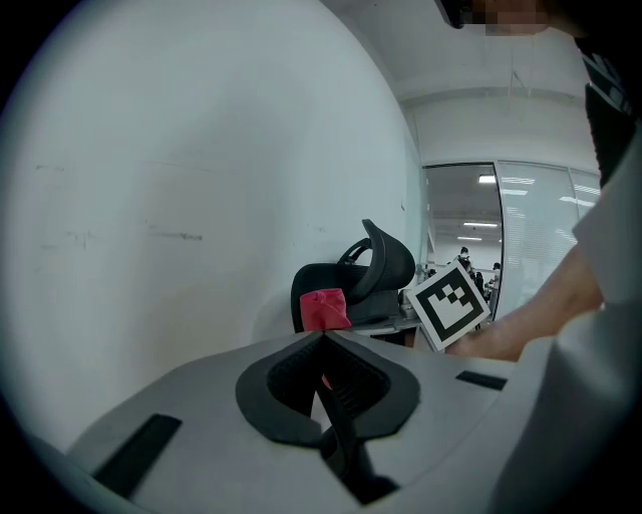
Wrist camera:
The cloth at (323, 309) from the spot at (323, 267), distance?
4 in
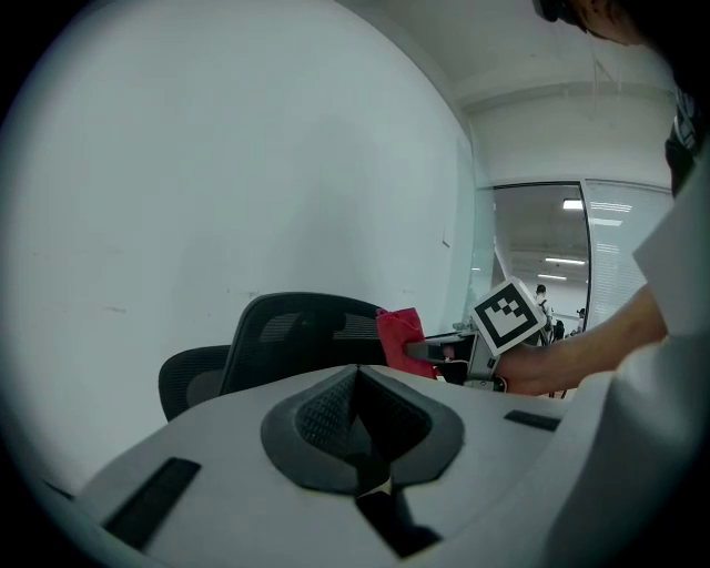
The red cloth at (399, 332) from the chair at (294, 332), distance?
6 in
